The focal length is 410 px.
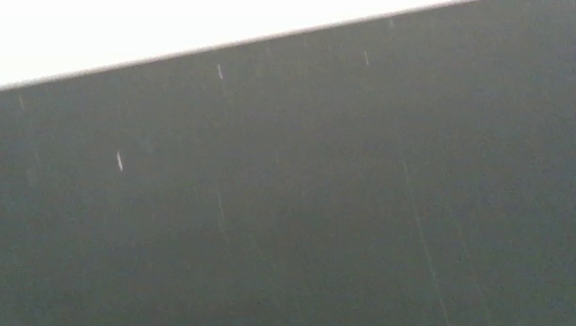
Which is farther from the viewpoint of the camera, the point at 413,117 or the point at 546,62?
the point at 546,62

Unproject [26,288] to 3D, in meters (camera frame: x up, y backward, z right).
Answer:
(-0.072, -0.231, -0.149)

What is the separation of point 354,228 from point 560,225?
115 millimetres

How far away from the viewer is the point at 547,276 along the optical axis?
0.688 ft

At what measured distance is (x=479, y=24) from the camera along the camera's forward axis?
1.464 feet

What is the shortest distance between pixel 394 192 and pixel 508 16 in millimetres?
323

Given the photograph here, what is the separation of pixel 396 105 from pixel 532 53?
0.163 metres

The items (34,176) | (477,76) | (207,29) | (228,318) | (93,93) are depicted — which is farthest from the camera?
(207,29)

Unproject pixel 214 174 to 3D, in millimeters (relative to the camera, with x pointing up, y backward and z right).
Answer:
(-8, -293, -53)

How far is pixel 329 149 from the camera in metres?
0.303

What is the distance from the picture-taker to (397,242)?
0.767 feet

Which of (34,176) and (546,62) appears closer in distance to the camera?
(34,176)

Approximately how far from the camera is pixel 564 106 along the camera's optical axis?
318 millimetres

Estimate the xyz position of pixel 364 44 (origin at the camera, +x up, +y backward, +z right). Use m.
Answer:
(0.127, -0.433, 0.081)

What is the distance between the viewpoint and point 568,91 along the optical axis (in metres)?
0.333

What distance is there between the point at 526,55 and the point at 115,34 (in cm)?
43.8

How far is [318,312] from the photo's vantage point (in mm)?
206

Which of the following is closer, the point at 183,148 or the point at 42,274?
the point at 42,274

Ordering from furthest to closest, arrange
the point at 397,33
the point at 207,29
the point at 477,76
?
the point at 207,29, the point at 397,33, the point at 477,76

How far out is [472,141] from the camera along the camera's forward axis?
0.973 feet

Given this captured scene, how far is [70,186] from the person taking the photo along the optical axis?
11.67 inches

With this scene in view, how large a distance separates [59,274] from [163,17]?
0.328 meters

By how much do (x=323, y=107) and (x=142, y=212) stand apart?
0.169m
